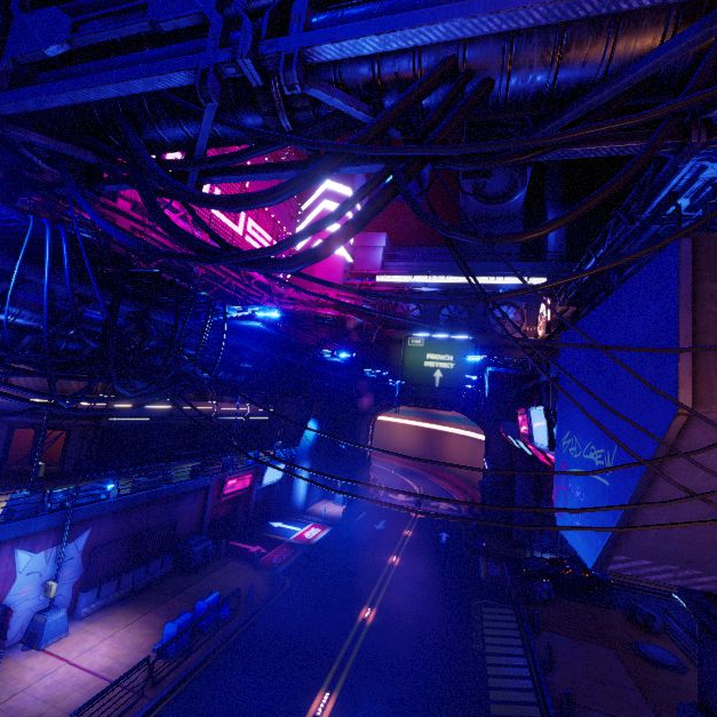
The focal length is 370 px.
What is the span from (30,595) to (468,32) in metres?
21.2

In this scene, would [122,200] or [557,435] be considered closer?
[557,435]

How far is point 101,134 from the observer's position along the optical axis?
5904 mm

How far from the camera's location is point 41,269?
7.46 meters

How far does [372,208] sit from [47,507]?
61.6 ft

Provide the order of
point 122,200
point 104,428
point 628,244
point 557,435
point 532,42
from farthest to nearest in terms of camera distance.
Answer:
point 104,428
point 122,200
point 557,435
point 628,244
point 532,42

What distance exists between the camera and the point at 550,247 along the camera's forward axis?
40994mm

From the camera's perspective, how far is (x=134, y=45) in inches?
236

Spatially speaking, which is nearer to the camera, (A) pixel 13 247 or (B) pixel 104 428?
(A) pixel 13 247

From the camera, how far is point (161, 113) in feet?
17.7

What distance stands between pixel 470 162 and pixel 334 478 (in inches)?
152

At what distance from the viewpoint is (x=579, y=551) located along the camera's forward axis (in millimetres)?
8972

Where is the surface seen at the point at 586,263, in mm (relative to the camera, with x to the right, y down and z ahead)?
(17658, -7388, 28376)

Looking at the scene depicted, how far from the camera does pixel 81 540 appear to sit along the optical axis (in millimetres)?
15909

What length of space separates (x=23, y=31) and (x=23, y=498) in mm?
14942

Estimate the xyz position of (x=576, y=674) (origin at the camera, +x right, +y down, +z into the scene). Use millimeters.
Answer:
(9426, 13604, 15879)

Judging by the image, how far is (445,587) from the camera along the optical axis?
2276cm

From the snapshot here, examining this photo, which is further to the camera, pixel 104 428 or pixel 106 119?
pixel 104 428

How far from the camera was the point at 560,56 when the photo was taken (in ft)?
12.7

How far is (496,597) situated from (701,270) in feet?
76.2

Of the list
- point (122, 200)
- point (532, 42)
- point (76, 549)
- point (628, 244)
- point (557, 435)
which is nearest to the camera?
point (532, 42)

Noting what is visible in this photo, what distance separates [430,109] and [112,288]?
8.18 m

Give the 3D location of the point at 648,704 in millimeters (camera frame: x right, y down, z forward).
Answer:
(11492, 13695, 14570)
